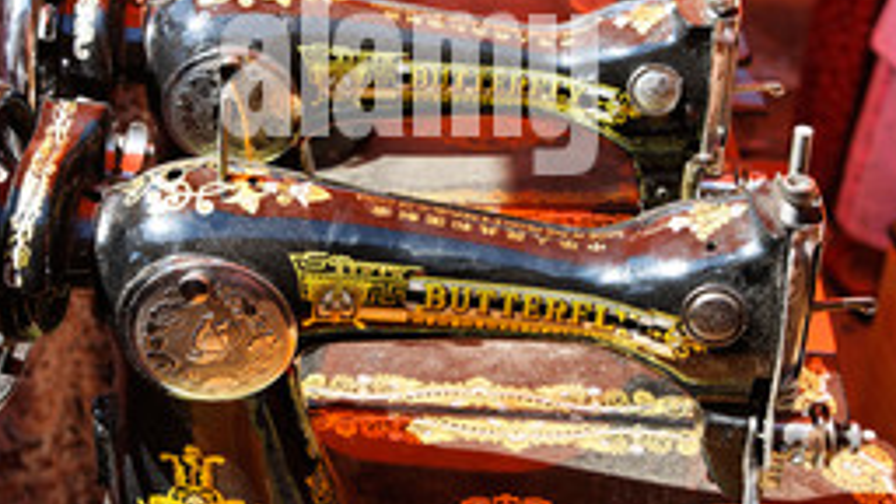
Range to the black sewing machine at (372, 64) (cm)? The depth is 155.0 cm.
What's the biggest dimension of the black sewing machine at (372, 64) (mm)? Roughly 432 mm.
